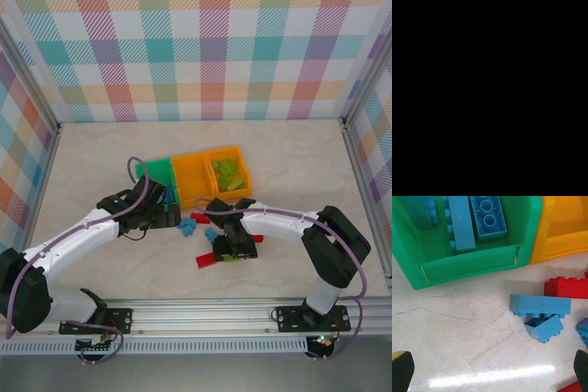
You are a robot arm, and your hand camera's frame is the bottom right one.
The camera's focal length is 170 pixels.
**Question:** Which one, up or down in the camera frame, makes the tool point straight at the green container seen at (466,267)?
**Answer:** Up

**Question:** In this picture, the green container seen at (466,267) is left of the gripper or right?
**Answer:** Left

**Question:** What's the approach distance from the fingertips to the green container seen at (466,267) in millimetres?
**Answer:** 84 mm

